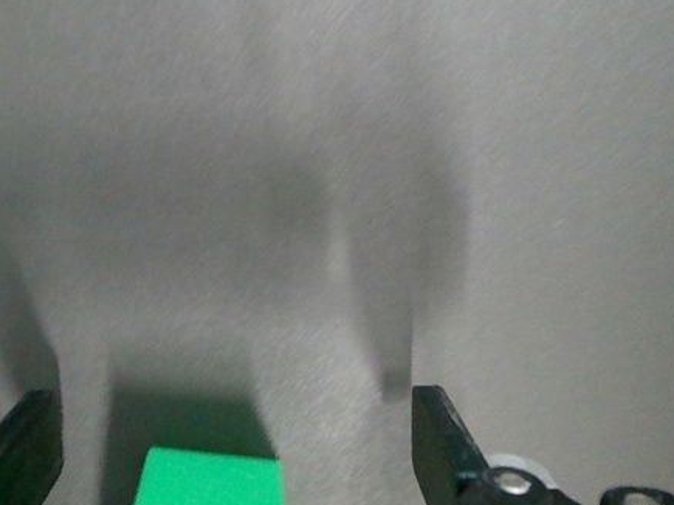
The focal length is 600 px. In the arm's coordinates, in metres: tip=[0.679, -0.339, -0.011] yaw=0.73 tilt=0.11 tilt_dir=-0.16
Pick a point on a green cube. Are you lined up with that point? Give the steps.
Green cube: at (211, 504)
Where the gripper would land: (238, 427)
Offset right in the picture ≈ -0.006 m
Offset up in the picture ≈ -0.002 m
Picture right, in the arm's axes = (cos(yaw), sin(yaw)) = (cos(0.73), sin(0.73)) = (0.745, 0.667)
Picture up, in the arm's axes = (-sin(yaw), cos(yaw)) = (-0.667, 0.745)
Move = offset right × picture right + offset up × picture up = -0.006 × (0.745, 0.667) + (-0.002) × (-0.667, 0.745) = (-0.003, -0.005) m
Goal = tip + move = (0.679, -0.339) + (-0.003, -0.005) = (0.676, -0.344) m
Distance to move = √((-0.003)² + (-0.005)²) = 0.006 m
Lined up (within 0.02 m)? 0.006 < 0.02, so yes
